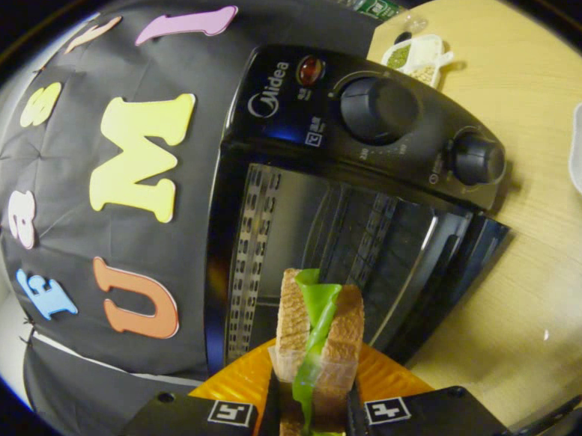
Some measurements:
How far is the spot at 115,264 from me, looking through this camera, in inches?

About 21.7 inches

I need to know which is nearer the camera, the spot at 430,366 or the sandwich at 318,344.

The sandwich at 318,344

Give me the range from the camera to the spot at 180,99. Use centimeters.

About 47.3 centimeters

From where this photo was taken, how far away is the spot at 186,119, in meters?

About 0.494 meters

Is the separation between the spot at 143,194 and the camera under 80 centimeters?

Yes

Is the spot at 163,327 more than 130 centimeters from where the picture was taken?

No

